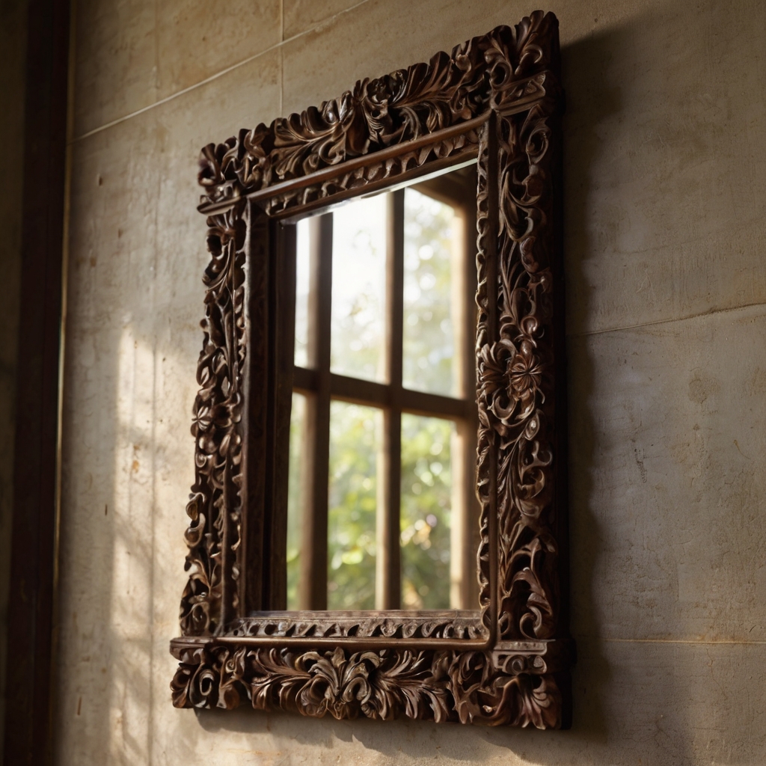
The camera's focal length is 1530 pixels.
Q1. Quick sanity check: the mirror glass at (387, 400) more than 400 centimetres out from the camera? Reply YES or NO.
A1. NO.

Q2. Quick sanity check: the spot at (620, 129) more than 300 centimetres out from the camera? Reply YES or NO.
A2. NO.

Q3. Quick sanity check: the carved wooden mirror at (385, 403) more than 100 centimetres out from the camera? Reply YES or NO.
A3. YES.

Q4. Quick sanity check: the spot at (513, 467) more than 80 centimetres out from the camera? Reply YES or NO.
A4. YES.

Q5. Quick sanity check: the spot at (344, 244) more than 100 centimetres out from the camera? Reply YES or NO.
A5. YES.

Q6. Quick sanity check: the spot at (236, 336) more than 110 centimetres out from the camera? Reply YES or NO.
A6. YES.

